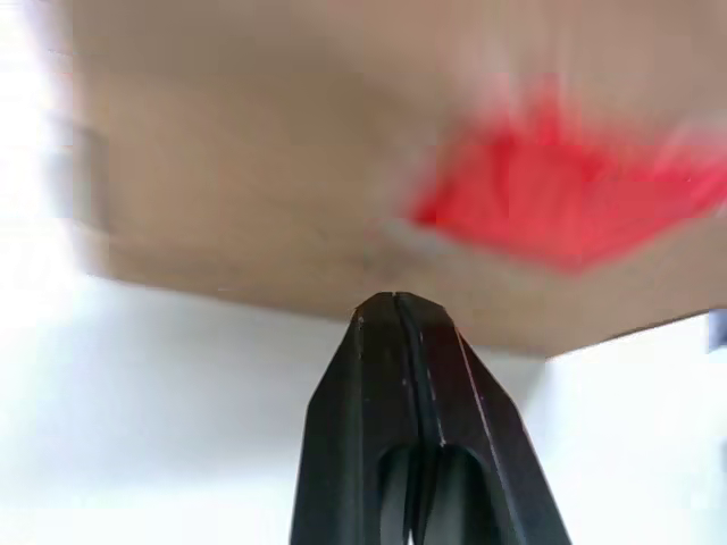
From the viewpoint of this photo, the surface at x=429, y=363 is 7 cm away.
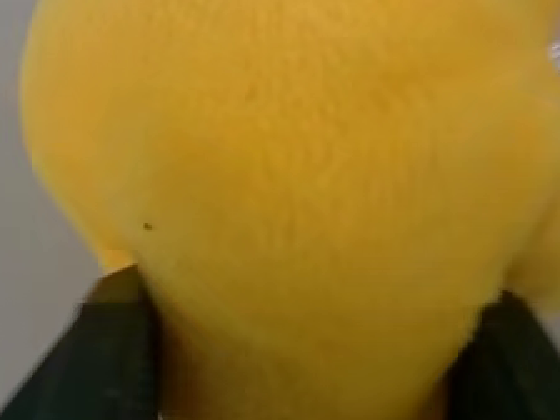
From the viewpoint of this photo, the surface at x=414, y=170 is 7 cm away.
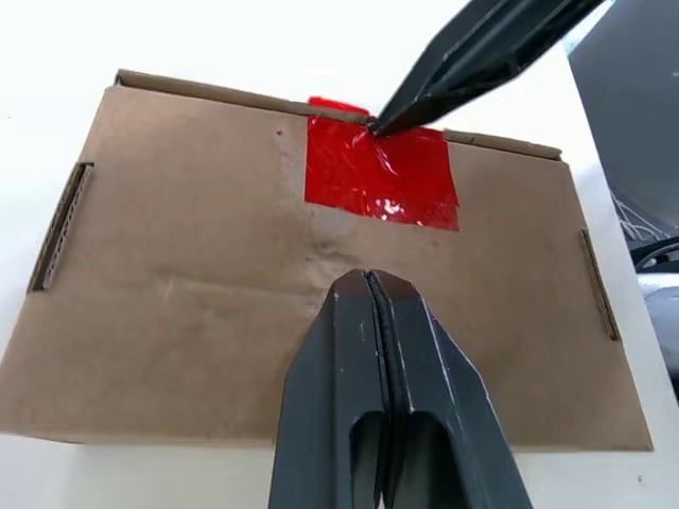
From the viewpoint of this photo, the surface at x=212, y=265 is 10 cm away.
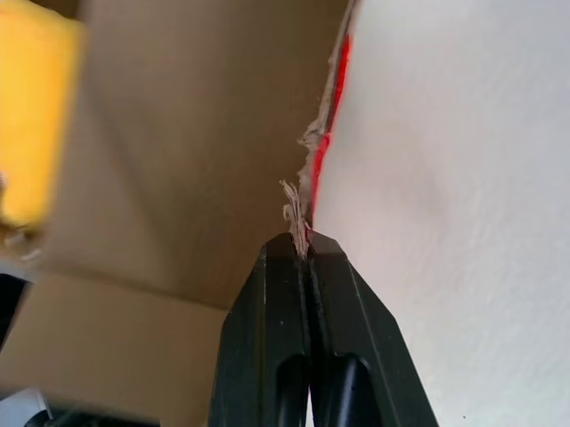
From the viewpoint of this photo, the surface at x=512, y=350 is 13 cm away.
